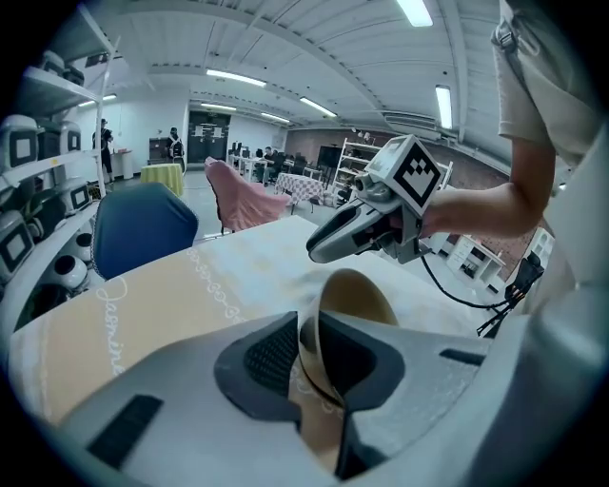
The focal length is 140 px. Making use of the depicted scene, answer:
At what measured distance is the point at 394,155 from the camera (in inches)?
5.03

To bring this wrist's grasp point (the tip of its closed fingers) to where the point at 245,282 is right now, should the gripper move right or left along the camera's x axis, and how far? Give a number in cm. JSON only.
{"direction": "left", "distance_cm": 10.1}

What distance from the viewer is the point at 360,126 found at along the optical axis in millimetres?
3767

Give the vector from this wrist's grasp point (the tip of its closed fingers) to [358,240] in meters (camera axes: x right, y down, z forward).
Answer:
(0.056, -0.056, 0.059)

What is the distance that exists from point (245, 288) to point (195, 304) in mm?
74

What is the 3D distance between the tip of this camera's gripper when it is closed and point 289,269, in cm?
15.5

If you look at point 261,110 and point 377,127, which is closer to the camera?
point 377,127

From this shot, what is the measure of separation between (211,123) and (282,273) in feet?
22.483

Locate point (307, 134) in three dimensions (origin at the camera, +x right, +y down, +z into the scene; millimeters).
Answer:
(82, -4227, 4873)

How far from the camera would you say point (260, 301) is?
18.9 cm

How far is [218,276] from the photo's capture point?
0.677 ft

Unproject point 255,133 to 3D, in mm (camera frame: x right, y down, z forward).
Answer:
(-2010, -4363, 4796)

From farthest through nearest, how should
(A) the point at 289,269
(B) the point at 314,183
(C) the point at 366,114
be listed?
(C) the point at 366,114
(B) the point at 314,183
(A) the point at 289,269

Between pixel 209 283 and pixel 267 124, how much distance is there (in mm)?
6746

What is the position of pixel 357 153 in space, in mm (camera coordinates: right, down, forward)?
(1611, -2781, 3952)

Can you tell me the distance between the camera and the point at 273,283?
223 millimetres

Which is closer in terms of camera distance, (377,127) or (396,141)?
(396,141)

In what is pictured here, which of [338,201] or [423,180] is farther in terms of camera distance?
[338,201]

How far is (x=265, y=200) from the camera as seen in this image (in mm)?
1218

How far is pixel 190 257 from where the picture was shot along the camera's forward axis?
22.0cm

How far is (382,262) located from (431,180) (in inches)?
10.70

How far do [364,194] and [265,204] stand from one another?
1186 millimetres

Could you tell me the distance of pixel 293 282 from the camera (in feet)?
0.777

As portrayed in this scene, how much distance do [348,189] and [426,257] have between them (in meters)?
2.754

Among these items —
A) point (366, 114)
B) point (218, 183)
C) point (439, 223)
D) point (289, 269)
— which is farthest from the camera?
point (366, 114)

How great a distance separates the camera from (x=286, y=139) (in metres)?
5.418

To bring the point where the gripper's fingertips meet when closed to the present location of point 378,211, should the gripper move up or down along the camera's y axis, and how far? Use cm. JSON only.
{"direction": "up", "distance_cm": 8.9}
